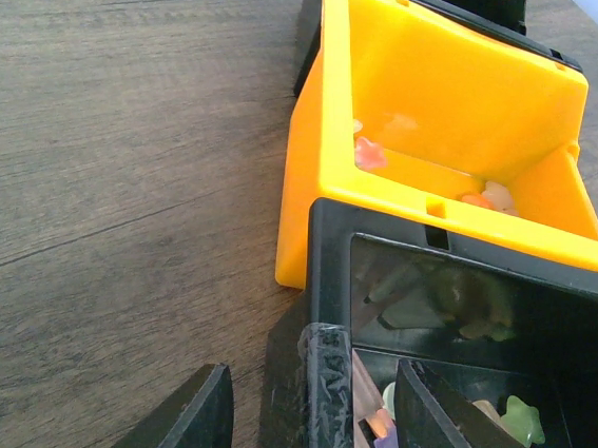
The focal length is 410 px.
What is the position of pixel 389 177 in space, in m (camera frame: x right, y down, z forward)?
(0.051, -0.026, 0.231)

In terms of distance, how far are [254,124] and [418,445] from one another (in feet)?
0.59

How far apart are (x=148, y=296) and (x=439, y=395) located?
11.8 cm

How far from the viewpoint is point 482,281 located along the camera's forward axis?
0.12 metres

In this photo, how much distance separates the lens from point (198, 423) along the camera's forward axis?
0.07m

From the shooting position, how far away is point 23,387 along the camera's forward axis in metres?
0.13

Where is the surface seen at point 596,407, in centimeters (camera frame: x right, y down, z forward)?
(13.0, 8.0, 17.1)

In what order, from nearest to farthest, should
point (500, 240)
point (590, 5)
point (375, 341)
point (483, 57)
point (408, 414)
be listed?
1. point (408, 414)
2. point (500, 240)
3. point (375, 341)
4. point (483, 57)
5. point (590, 5)

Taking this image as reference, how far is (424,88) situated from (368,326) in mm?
129

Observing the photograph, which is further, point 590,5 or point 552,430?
point 590,5

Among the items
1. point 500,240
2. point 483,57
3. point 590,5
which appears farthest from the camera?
point 590,5

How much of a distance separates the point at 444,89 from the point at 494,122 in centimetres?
3.8

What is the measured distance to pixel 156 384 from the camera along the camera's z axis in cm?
14.2

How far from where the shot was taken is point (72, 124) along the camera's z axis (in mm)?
185

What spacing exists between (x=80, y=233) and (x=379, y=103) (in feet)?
0.51

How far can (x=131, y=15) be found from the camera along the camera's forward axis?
0.24m

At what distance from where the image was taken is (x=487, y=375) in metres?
0.18

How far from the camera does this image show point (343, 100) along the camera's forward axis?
0.13m

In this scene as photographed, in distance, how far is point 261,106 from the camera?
0.760 feet

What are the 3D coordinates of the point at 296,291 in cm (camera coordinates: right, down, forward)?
(-0.1, 2.9, 17.8)

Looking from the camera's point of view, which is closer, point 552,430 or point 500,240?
point 500,240

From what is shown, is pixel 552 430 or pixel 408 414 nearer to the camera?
pixel 408 414

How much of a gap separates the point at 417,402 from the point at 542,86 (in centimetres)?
19.1
